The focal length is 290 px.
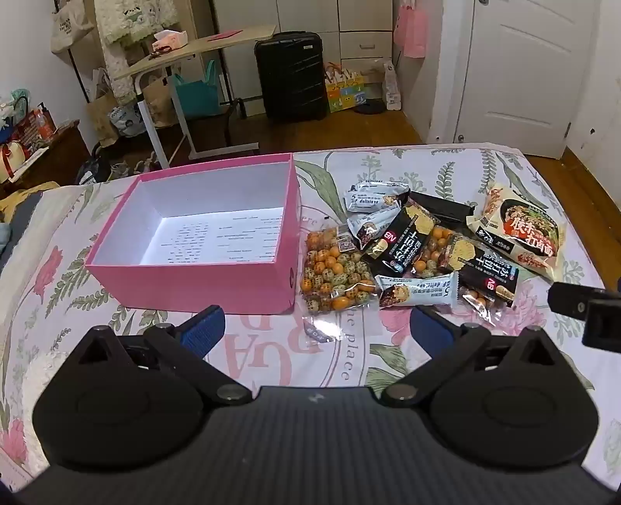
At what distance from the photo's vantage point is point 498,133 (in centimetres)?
121.0

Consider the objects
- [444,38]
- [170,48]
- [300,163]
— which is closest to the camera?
[300,163]

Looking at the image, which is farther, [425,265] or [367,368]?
[425,265]

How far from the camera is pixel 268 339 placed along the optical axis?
13.03 inches

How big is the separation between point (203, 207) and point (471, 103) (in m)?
1.289

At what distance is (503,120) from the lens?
1152 mm

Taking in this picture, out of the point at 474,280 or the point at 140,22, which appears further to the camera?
the point at 140,22

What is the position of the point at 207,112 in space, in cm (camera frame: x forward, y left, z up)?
(138.1, 57.4, 69.3)

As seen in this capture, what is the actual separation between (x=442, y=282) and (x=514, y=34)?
1321 mm

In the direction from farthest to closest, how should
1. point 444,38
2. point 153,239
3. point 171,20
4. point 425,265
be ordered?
1. point 171,20
2. point 444,38
3. point 153,239
4. point 425,265

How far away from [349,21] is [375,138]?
29.41 inches

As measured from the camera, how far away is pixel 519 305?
0.312 meters

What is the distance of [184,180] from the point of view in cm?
43.5

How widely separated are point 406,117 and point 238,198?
4.783 feet

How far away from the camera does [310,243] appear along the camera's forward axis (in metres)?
0.408

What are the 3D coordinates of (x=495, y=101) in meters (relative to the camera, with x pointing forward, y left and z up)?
(1.086, -0.886, 0.679)

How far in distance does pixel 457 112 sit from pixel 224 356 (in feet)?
4.549

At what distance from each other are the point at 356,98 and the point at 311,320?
1.628 m

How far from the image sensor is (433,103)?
117.2 centimetres

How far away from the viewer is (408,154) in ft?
1.832

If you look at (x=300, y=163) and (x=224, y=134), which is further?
(x=224, y=134)

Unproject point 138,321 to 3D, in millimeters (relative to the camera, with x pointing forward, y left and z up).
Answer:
(357, 256, -118)

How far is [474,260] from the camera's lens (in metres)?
0.326
